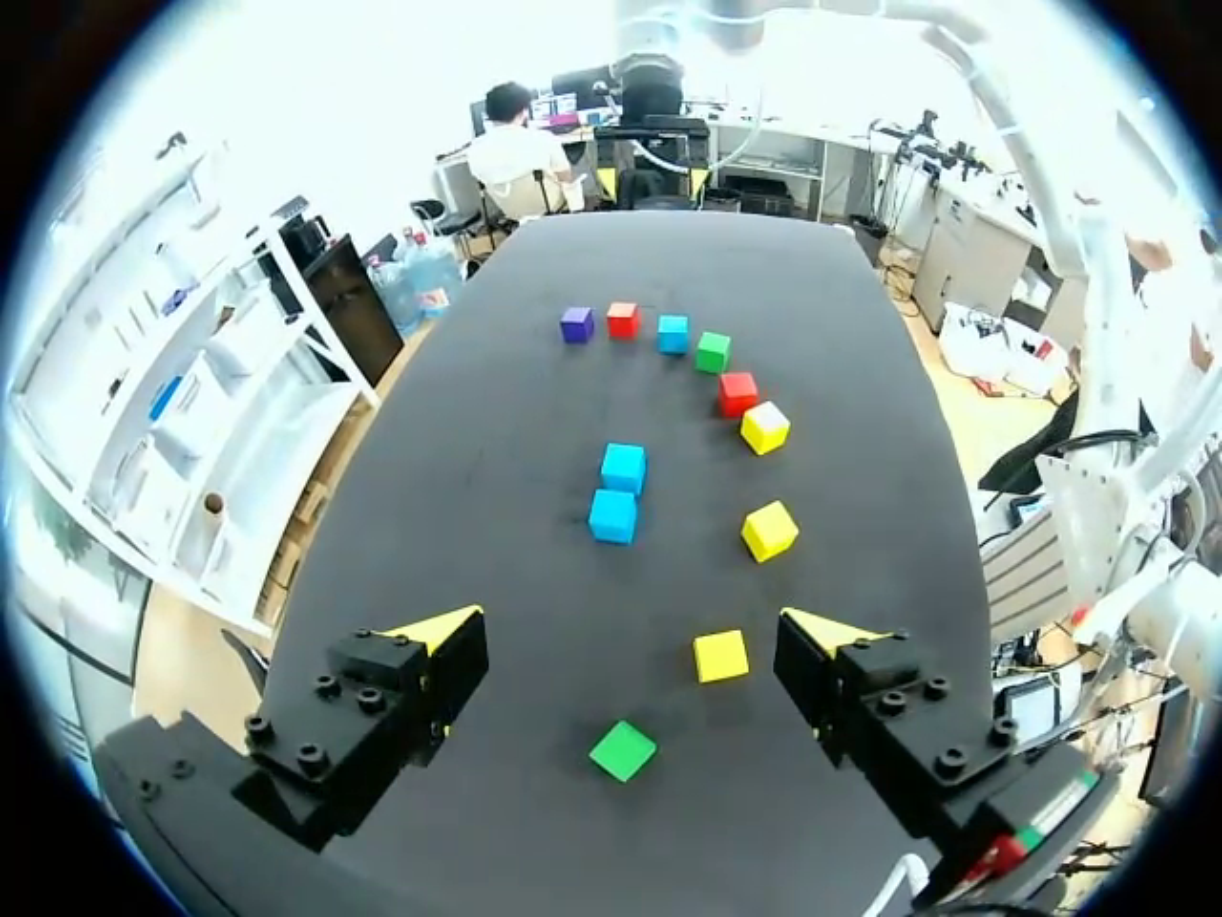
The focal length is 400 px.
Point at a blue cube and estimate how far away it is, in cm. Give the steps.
Location: (613, 511)
Edges: (609, 540), (615, 491)
Apparent size = √((615 - 609)² + (540 - 491)²) = 49 px
True size ≈ 3.8 cm
Distance from the camera = focal length · true size / apparent size = 400 · 3.8 / 49 = 31.0 cm
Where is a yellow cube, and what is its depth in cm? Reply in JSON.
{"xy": [718, 650], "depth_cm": 23.9}
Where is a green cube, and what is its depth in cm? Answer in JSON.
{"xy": [625, 749], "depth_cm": 20.8}
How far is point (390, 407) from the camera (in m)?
0.44
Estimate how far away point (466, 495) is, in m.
0.36
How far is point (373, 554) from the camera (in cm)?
33.0
